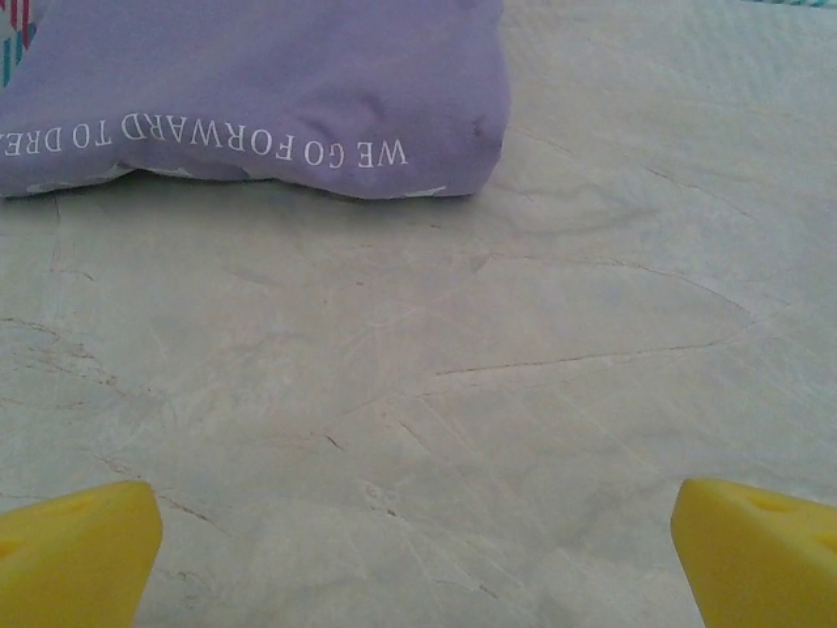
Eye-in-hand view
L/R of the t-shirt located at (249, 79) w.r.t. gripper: Left.
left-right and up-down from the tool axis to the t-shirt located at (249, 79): 6.4 cm to the left, 6.8 cm up.
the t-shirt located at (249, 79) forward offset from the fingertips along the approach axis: 15.3 cm.
